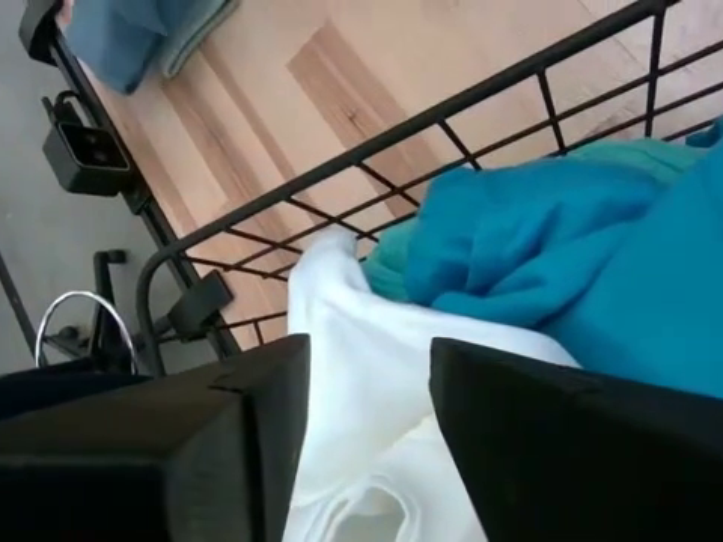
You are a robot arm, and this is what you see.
<question>Using depth, how far is the spot at pixel (562, 300) from the spot at pixel (308, 23)? Answer in inches. No need to be exact. Format: JSON</question>
<answer>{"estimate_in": 10}</answer>
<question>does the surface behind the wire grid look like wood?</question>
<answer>yes, it has a light wood look with some darker streaks.</answer>
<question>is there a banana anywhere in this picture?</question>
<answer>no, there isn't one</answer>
<question>Depth-wise, the spot at pixel (378, 121) or the white cloth at (347, 347): which comes first? Format: JSON</question>
<answer>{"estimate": "white cloth at (347, 347)"}</answer>
<question>How far from the camera would you say the spot at pixel (77, 208) is? Answer in inches. No need to be exact. Format: JSON</question>
<answer>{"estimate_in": 69}</answer>
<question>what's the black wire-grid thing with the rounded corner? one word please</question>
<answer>basket</answer>
